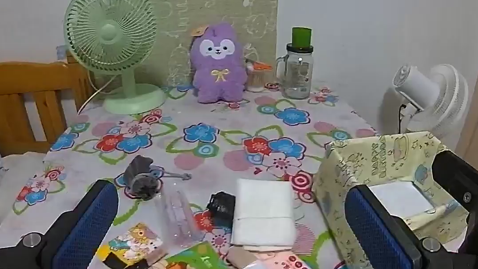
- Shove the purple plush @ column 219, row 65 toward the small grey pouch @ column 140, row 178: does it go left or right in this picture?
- left
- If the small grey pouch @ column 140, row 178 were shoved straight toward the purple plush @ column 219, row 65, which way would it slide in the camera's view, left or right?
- right
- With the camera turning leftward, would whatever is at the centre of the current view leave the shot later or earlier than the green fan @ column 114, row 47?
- earlier
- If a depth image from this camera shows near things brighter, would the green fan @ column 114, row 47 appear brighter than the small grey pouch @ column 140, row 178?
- no
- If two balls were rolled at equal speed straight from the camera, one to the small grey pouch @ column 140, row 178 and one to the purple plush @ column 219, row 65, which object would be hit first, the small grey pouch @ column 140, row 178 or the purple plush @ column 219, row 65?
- the small grey pouch
